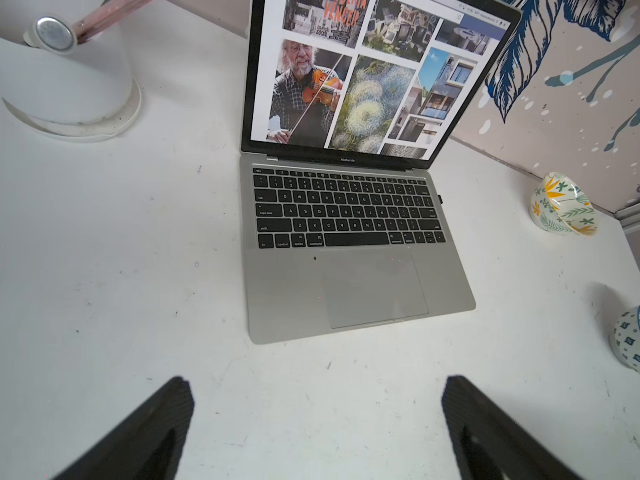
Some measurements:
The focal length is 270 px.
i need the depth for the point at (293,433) ~0.254 m
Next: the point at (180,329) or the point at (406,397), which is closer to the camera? The point at (180,329)
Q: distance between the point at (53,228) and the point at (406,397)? ~0.387 m
